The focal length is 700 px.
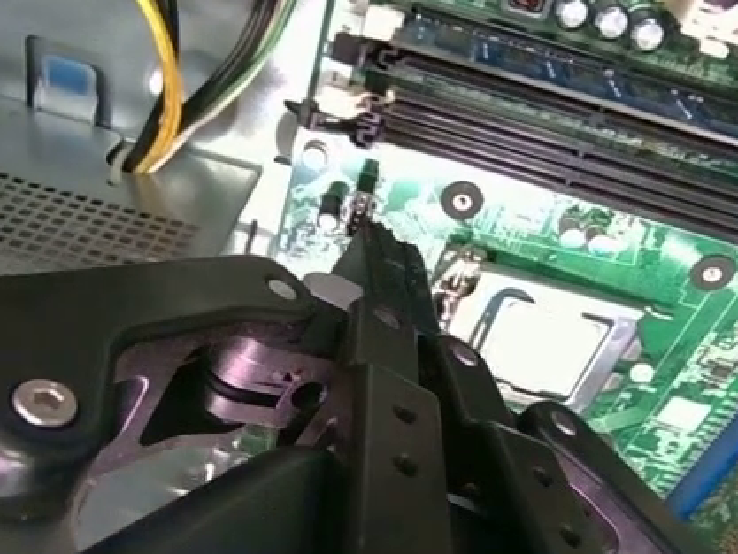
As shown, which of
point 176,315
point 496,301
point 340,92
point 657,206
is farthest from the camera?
point 496,301

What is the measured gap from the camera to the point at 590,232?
0.204m

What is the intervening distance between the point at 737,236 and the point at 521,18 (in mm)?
82

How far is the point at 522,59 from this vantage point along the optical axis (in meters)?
0.159

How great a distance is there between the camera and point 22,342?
0.074m

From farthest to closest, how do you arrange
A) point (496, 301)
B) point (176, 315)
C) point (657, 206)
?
point (496, 301) → point (657, 206) → point (176, 315)

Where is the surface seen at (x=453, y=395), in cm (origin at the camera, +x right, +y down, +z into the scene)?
(1.4, 1.9, 11.4)

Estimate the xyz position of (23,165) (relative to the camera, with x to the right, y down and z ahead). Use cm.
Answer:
(-9.2, -3.0, 18.3)

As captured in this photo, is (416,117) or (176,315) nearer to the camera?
(176,315)

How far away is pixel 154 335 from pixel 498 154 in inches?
4.92

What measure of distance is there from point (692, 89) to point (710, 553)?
0.375ft

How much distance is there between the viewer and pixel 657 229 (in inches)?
7.95

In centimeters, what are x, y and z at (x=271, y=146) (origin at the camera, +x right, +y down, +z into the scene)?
(-2.9, -3.9, 21.0)

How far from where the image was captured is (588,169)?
0.190 m

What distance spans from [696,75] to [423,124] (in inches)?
2.65

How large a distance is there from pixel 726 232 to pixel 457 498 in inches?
5.25

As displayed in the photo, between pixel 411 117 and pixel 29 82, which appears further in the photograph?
pixel 29 82

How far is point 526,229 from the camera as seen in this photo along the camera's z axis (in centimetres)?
20.7

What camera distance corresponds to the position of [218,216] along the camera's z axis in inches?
7.38

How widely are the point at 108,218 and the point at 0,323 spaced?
103mm

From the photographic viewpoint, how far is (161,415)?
4.08 inches

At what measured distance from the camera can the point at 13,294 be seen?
0.081 m

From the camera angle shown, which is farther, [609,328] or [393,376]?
[609,328]
